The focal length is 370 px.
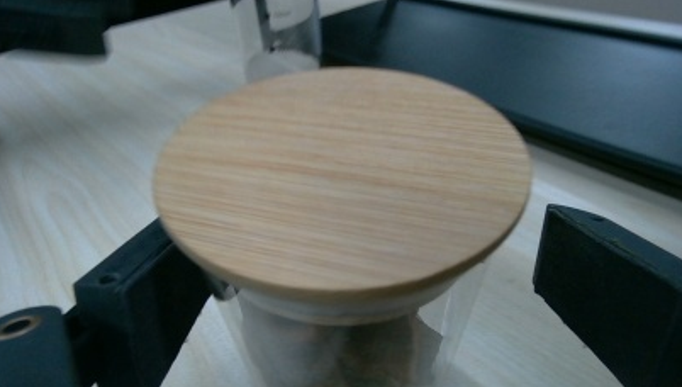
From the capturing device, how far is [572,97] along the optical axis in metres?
0.24

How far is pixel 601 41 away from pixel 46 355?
1.324ft

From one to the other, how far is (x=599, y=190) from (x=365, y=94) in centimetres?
16.5

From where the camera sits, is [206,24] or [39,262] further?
[206,24]

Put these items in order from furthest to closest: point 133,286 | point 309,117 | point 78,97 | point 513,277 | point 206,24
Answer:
1. point 206,24
2. point 78,97
3. point 513,277
4. point 309,117
5. point 133,286

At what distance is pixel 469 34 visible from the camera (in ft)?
1.12

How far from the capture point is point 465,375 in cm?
12.2

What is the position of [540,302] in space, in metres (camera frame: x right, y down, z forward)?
(0.077, 0.042, 0.141)

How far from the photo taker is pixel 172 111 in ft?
0.89

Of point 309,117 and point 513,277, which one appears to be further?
point 513,277

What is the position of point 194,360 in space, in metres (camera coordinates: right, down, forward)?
(-0.052, 0.059, 0.129)

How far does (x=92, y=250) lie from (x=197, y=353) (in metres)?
0.08

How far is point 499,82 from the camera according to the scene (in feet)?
0.87

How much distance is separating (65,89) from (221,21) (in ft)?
0.66

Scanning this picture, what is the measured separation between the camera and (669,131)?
8.23 inches

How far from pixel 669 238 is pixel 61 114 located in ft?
1.25

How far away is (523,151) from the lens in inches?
2.66

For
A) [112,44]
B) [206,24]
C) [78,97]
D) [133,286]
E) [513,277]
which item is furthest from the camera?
[206,24]

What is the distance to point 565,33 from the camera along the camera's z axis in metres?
0.33

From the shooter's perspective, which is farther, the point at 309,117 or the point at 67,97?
the point at 67,97

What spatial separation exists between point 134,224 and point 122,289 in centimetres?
14.2

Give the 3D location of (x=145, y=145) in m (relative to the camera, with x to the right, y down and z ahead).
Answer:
(-0.126, -0.031, 0.235)

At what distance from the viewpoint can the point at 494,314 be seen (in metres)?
0.14
